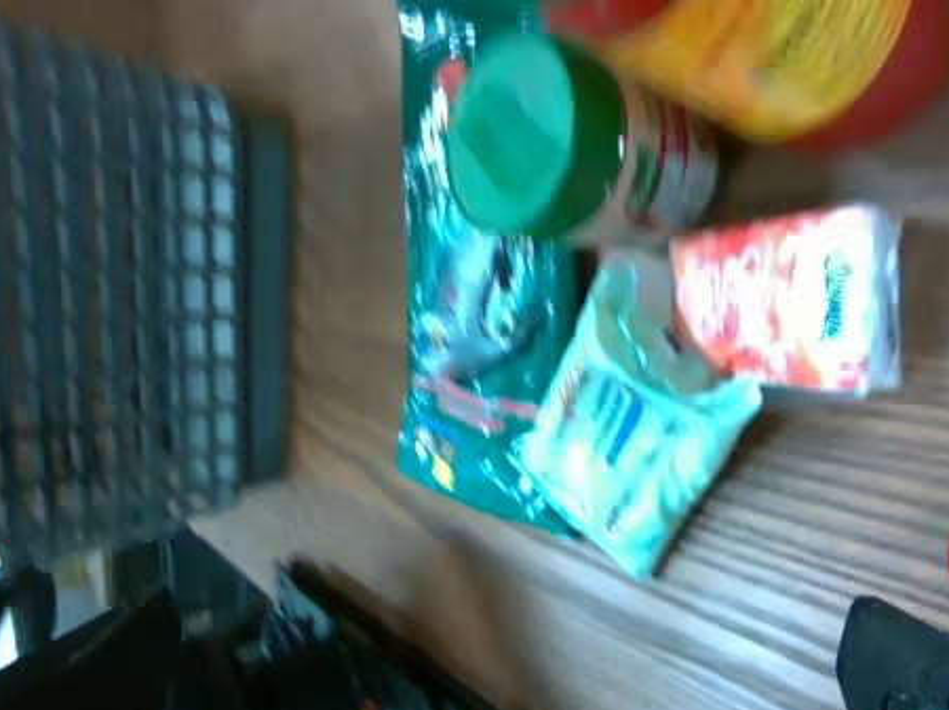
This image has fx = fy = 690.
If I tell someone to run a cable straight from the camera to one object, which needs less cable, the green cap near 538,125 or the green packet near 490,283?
The green cap
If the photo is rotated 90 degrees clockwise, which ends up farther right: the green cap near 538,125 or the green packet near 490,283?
The green cap
